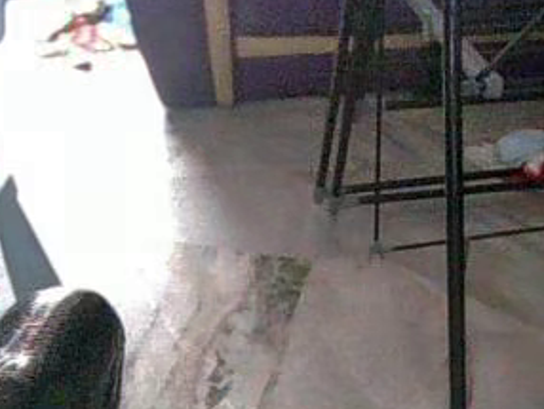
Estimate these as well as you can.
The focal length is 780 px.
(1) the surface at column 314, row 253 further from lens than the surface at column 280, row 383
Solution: Yes
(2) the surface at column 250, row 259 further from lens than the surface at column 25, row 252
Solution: Yes
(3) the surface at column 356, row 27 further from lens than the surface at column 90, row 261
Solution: No
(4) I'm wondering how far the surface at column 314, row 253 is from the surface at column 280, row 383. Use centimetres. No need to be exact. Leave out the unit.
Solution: 31
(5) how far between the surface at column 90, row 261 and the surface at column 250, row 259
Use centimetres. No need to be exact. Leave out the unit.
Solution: 27
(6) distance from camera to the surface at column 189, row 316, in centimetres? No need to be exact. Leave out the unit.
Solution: 122
